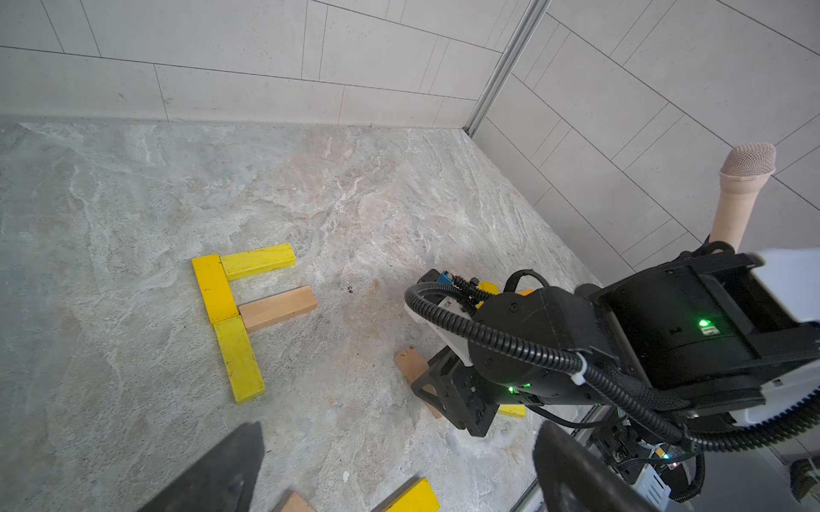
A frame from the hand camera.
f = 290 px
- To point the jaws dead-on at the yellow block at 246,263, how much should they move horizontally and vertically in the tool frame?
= left by 193 millimeters, down by 72 millimeters
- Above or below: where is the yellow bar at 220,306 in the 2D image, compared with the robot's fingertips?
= above
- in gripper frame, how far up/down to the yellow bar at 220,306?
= down by 94 millimeters
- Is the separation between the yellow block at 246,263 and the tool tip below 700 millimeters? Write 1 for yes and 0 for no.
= 1
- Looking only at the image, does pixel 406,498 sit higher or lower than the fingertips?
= lower
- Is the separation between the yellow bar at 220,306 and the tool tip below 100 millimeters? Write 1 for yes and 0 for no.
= 0
